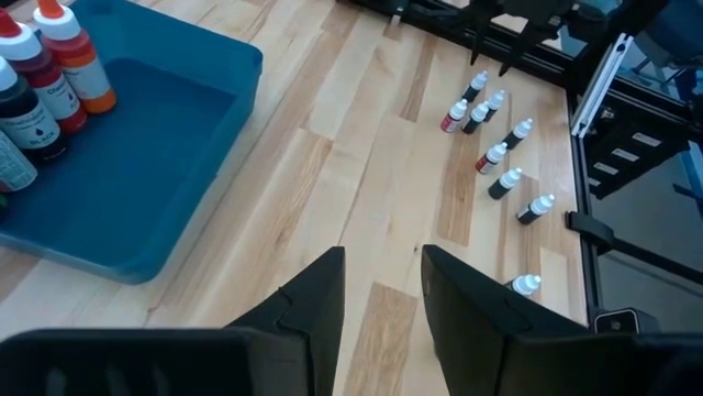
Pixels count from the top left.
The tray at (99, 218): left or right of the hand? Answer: left
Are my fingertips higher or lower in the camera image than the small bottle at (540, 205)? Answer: lower
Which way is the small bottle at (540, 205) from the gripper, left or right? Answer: right
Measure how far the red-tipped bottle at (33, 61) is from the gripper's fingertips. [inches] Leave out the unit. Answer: 13.2
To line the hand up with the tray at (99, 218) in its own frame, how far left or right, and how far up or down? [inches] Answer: left 9.2, down 2.5
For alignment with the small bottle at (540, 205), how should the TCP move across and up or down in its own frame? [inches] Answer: right 7.7, down 3.3
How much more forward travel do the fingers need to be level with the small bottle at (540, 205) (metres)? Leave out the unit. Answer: 0.271
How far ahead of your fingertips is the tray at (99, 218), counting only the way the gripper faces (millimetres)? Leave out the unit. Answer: 186
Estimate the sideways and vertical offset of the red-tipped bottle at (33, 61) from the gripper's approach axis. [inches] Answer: left 10.3, up 2.5
